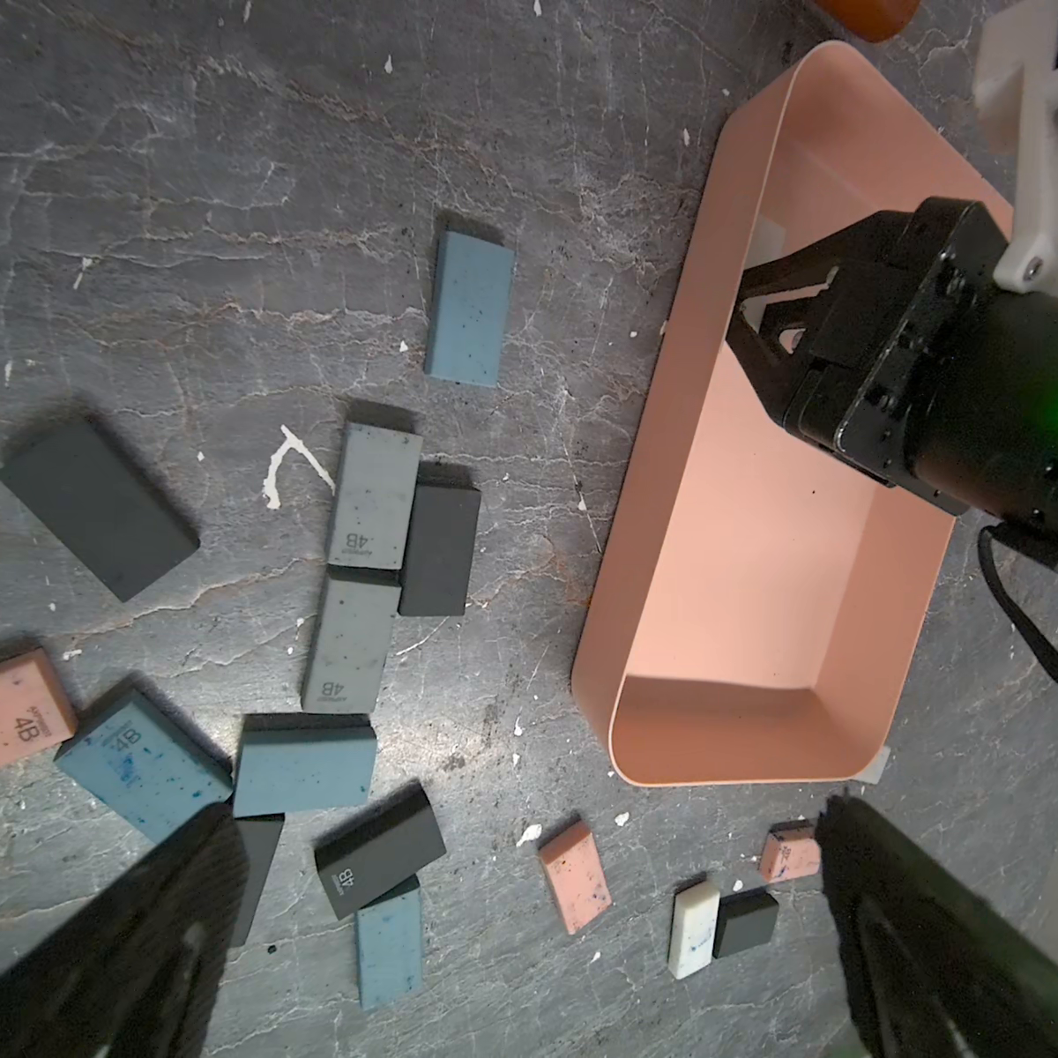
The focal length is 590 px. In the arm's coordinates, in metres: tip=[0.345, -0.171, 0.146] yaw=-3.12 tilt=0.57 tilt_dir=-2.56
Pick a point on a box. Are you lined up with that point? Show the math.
Box: at (743, 568)
Where the gripper would land: (364, 607)
Error right in the image ≈ 0.183 m
Error up in the image ≈ -0.013 m (as if seen from straight overhead; perspective puts the point's pixel above the landing spot)
Image right, in the arm's axes = (cos(yaw), sin(yaw)) = (cos(-3.12), sin(-3.12)) = (-1.000, -0.022)
Image up, in the arm's axes = (-sin(yaw), cos(yaw)) = (0.022, -1.000)
Move = error right × image right + error up × image up = 0.183 × (-1.000, -0.022) + (-0.013) × (0.022, -1.000) = (-0.183, 0.009) m
New position = tip + move = (0.345, -0.171) + (-0.183, 0.009) = (0.162, -0.162) m
Length of the move = √((-0.183)² + 0.009²) = 0.183 m
Lined up (within 0.02 m)? 0.183 ≥ 0.02, so no
